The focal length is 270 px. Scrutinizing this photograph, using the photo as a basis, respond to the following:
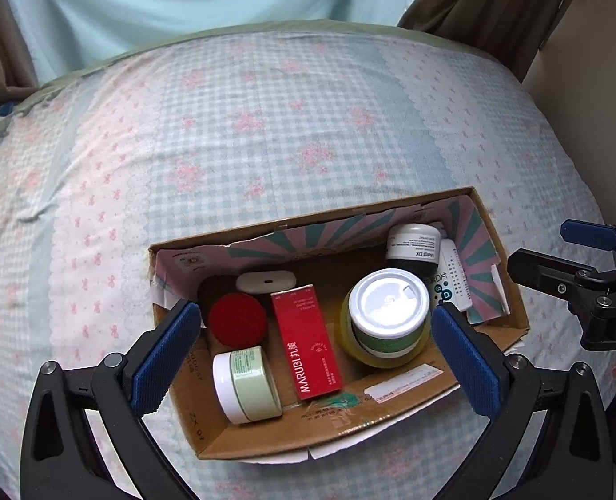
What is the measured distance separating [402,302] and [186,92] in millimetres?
441

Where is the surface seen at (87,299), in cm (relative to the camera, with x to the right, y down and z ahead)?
(-27.5, 6.9, 25.6)

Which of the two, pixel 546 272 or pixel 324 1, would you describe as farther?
pixel 324 1

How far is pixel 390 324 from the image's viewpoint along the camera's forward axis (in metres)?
0.21

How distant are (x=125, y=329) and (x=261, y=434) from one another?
19.2cm

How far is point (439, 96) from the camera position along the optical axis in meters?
0.42

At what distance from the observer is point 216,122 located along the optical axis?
351mm

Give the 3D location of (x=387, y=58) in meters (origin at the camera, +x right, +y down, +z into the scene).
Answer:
(0.158, -0.384, 0.437)

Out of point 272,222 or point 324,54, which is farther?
point 324,54

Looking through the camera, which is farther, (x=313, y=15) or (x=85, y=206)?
(x=313, y=15)

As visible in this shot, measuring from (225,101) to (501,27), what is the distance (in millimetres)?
890

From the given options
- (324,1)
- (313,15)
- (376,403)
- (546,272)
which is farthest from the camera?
(313,15)

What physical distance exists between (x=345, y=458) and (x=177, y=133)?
470 millimetres

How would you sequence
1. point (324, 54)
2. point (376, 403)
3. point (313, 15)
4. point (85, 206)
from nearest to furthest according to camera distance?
point (376, 403), point (85, 206), point (324, 54), point (313, 15)

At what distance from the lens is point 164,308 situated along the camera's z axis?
188mm

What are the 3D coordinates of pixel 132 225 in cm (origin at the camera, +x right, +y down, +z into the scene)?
(-22.1, -2.6, 29.3)

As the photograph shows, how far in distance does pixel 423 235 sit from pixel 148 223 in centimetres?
31.0

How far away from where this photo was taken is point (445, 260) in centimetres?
26.8

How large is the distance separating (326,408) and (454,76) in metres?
0.64

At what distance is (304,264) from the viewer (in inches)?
11.66

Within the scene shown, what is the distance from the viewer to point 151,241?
0.29m

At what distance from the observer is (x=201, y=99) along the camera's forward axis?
364mm

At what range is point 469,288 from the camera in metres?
0.28
